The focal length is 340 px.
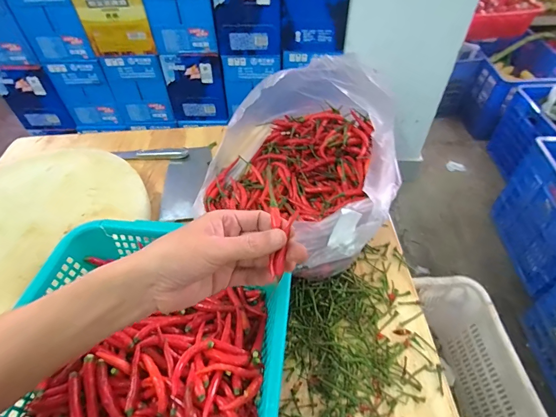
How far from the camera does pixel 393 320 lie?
0.473 meters

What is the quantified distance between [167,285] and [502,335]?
98.6cm

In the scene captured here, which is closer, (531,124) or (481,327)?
(481,327)

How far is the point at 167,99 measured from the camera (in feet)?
4.622

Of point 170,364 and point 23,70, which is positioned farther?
point 23,70

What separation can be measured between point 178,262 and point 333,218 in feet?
0.759

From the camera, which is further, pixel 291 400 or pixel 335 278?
pixel 335 278

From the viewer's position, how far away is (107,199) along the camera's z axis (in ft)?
1.941

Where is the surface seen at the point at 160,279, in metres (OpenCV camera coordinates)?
(-0.097, 0.058, 0.277)

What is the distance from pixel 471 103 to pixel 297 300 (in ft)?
6.388

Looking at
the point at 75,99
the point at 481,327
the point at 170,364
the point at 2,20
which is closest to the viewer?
the point at 170,364

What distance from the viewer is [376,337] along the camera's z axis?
45.6 centimetres

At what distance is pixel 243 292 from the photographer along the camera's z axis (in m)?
0.475

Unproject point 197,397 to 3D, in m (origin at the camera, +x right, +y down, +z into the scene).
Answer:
(-0.077, 0.181, 0.322)

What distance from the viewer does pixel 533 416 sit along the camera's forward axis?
81.9 cm

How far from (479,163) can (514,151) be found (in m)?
0.164

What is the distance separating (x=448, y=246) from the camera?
155.3 cm

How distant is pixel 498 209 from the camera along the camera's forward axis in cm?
152.1

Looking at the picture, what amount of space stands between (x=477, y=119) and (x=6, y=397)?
2.200 meters

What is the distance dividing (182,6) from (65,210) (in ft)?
2.946

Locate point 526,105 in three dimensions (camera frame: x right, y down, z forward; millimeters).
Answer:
(1171, -484, 1590)

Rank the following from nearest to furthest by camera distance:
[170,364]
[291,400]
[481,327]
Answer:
1. [170,364]
2. [291,400]
3. [481,327]

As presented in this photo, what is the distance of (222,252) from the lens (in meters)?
0.282
